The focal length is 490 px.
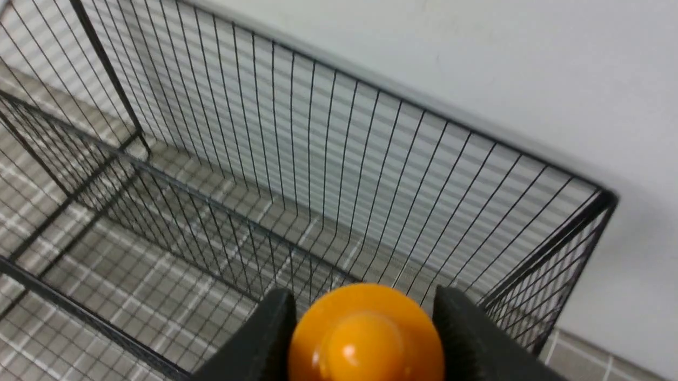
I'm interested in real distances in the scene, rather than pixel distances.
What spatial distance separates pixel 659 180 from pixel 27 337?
523 millimetres

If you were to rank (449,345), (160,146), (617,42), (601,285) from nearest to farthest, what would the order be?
(449,345) < (617,42) < (601,285) < (160,146)

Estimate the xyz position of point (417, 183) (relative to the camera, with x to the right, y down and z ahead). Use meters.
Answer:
(0.059, -0.005, 0.364)

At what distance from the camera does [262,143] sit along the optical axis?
434mm

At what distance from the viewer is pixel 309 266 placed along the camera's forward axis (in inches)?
18.84

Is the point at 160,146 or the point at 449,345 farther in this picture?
the point at 160,146

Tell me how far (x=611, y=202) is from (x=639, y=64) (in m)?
0.08

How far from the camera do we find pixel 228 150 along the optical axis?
18.97 inches

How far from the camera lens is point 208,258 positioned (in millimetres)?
489

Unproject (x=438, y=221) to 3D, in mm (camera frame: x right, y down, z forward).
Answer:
(80, 25, 394)

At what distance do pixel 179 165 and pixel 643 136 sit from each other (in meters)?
0.45

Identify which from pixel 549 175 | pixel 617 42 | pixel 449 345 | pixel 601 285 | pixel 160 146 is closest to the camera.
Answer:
pixel 449 345

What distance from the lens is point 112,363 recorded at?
0.45 metres

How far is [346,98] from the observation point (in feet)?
1.06

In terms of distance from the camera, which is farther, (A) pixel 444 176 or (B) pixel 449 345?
(A) pixel 444 176

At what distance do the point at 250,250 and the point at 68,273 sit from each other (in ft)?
0.59

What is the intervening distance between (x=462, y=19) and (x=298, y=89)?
141 mm

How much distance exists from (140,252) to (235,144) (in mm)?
150

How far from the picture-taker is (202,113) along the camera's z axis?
0.44m

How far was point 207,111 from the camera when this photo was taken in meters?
0.44

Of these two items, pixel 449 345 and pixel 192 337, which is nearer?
pixel 449 345

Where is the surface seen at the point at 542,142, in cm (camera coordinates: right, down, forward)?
(11.2, -2.6, 26.9)

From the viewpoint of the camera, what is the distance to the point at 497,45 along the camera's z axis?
23.2 cm
